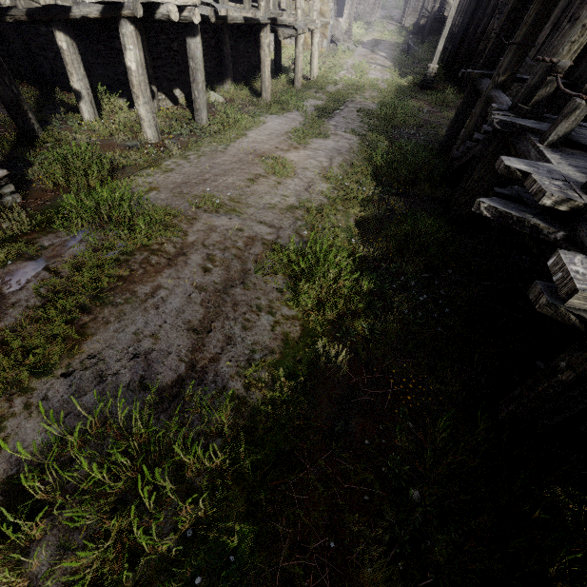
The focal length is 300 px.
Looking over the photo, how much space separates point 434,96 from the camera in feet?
56.6

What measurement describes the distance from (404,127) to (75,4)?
1067 centimetres

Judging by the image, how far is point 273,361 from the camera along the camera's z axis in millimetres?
3410

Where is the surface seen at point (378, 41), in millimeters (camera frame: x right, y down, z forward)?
(8644, -25778, 31021)

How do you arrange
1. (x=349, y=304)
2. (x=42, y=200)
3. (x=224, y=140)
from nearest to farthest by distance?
1. (x=349, y=304)
2. (x=42, y=200)
3. (x=224, y=140)

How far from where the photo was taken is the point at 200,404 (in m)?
2.89

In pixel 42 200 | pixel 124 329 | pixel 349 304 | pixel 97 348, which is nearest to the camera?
pixel 97 348

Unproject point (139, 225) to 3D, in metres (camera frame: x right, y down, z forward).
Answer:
(-2.50, -1.11, 4.91)

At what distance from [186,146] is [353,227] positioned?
16.5ft

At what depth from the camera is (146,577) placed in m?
2.05

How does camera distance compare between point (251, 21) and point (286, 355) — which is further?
point (251, 21)

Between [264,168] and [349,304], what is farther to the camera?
[264,168]

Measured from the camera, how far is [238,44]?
1396 centimetres

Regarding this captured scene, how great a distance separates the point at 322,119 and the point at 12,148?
932 centimetres

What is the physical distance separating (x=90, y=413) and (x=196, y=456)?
1.10 meters

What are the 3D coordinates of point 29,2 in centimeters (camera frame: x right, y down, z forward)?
(-573, -633, 653)

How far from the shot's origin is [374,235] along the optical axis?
588 centimetres

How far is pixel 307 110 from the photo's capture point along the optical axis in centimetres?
1193

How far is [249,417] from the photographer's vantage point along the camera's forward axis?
2931 millimetres

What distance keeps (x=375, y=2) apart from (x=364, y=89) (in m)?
35.8

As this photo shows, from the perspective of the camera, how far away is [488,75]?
800 centimetres

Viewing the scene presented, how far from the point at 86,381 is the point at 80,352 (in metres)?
0.38

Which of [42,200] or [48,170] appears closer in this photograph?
[42,200]
